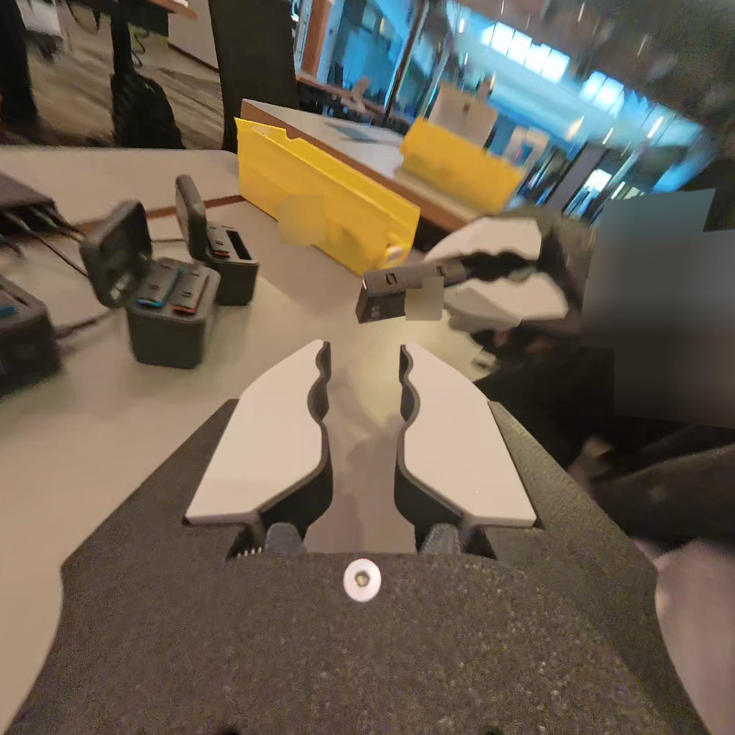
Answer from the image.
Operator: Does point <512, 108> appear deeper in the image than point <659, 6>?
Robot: Yes.
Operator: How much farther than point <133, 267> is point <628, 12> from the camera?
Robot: Close to 2.97 m.
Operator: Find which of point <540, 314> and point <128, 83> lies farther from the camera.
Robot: My answer is point <128, 83>.
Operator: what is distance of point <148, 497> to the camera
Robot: I'd estimate 0.06 m.
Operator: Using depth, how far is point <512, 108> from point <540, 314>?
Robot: About 6.36 m, straight-line.
